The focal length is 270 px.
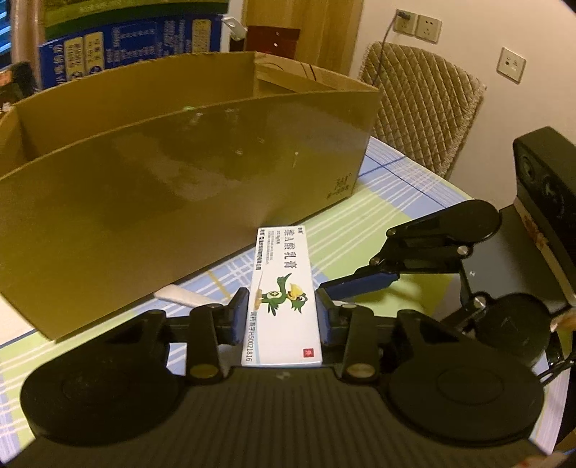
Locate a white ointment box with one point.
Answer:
(283, 295)

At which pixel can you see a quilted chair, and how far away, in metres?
(421, 108), 0.711 metres

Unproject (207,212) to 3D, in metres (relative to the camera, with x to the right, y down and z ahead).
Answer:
(-0.053, -0.011, 0.171)

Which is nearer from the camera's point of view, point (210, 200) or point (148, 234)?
point (148, 234)

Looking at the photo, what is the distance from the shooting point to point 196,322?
0.086 metres

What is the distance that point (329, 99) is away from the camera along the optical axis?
18.0 cm

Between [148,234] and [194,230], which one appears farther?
[194,230]

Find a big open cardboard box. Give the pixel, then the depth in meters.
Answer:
(180, 173), 0.137 meters

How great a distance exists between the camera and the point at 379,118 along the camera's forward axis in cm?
83.2

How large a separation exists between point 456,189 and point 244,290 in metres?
0.402

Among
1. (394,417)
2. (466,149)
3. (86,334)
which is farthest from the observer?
(466,149)

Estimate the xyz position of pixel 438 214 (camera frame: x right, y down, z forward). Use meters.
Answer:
(0.111, -0.011, 0.177)

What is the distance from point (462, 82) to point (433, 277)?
0.699 m

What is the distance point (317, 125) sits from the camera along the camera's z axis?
19.0 cm

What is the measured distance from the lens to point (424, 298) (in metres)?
0.215

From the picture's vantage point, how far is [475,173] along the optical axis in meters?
0.723

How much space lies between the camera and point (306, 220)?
0.273m

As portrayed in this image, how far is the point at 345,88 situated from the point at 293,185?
125mm

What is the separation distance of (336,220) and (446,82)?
0.699 m

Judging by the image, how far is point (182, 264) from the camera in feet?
0.607
